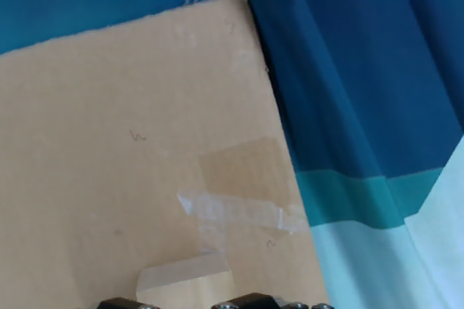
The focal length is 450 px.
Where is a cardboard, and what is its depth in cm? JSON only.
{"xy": [40, 150], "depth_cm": 32.6}
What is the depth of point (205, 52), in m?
0.327
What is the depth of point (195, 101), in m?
0.328
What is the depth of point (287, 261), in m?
0.333
